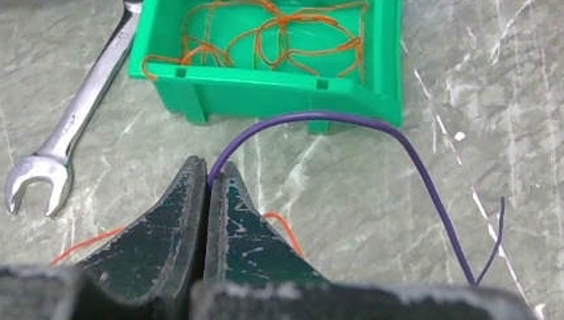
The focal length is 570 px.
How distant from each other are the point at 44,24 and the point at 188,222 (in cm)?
42.1

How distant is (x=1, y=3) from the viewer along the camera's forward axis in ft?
1.525

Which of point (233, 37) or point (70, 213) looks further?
point (233, 37)

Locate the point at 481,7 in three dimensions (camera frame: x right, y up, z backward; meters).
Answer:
(0.158, 0.122, -0.457)

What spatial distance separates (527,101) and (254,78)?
0.213 meters

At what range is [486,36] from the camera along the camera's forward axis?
448mm

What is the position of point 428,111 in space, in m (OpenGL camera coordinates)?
(0.107, 0.036, -0.429)

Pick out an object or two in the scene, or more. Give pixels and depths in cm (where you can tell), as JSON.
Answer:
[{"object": "silver wrench", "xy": [78, 107], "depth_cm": 42.6}, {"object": "purple cable", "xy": [420, 167]}]

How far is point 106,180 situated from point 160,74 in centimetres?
10.6

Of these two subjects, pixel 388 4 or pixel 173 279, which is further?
pixel 388 4

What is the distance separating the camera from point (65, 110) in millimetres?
427

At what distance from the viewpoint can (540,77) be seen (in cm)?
43.7

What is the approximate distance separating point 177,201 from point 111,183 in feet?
1.050

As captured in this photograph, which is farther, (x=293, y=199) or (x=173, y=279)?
(x=293, y=199)

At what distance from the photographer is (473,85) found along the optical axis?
0.435 meters

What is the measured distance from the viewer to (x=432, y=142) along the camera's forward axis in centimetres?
42.1

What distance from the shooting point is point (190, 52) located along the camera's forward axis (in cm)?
43.3

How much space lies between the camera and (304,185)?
0.411 m
